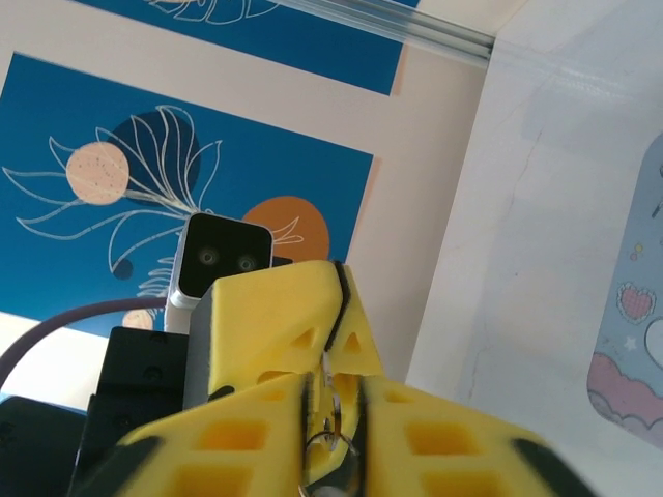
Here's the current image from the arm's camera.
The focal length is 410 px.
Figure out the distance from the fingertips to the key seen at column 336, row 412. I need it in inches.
0.5 in
